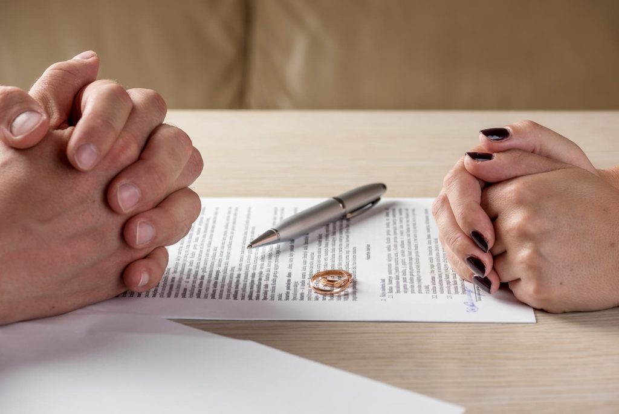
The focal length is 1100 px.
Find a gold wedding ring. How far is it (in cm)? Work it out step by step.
Pixel: (330, 281)
Endpoints: (309, 284), (352, 278)
Apparent span = √((352 - 309)² + (284 - 278)²) = 43 px
Actual span ≈ 2.2 cm
Depth = focal length × actual span / apparent span = 1100 × 2.2 / 43 = 56.3 cm
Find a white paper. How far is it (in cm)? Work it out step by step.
Pixel: (289, 266)
Endpoints: (94, 306), (531, 309)
Apparent span = √((531 - 94)² + (309 - 306)²) = 437 px
Actual span ≈ 23.1 cm
Depth = focal length × actual span / apparent span = 1100 × 23.1 / 437 = 58.1 cm
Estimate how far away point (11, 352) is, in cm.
50.9
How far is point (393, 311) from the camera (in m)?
0.542
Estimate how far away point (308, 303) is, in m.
0.552
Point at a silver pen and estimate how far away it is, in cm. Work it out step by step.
Pixel: (323, 213)
Endpoints: (247, 246), (385, 187)
Apparent span = √((385 - 247)² + (246 - 187)²) = 150 px
Actual span ≈ 8.7 cm
Depth = focal length × actual span / apparent span = 1100 × 8.7 / 150 = 63.8 cm
